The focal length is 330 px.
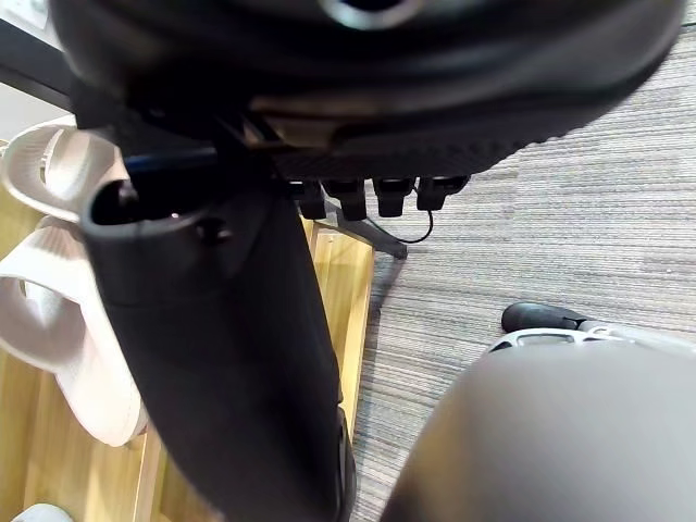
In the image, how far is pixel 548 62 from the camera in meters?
0.044

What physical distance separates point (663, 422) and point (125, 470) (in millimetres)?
339

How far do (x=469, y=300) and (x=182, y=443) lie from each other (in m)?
0.572

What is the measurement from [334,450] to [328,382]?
1.6 cm

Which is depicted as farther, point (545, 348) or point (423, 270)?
point (423, 270)

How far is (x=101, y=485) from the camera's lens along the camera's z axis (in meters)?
0.270

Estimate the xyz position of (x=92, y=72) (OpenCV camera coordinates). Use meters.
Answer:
(-0.036, -0.027, 0.044)

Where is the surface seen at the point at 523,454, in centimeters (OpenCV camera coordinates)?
(5.3, 5.9, 10.1)

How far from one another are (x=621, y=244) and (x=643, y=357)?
46.3cm

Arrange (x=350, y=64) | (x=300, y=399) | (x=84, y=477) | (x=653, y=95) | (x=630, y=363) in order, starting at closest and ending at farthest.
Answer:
(x=350, y=64) → (x=300, y=399) → (x=630, y=363) → (x=84, y=477) → (x=653, y=95)

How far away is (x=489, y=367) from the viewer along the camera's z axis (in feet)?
0.400

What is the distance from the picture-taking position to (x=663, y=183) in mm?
472

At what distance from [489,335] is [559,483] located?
0.501 m

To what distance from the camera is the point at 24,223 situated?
335 millimetres

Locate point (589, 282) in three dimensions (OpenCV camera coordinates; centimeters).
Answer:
(36.2, 2.5, 50.1)

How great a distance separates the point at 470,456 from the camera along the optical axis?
105 mm

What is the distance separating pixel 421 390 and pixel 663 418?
54.2 cm

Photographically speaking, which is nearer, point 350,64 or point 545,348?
point 350,64

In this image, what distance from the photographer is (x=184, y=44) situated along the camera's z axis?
0.130 ft

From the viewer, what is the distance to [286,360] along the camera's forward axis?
0.200ft

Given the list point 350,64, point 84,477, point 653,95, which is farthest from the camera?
point 653,95

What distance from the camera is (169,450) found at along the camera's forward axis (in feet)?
0.220
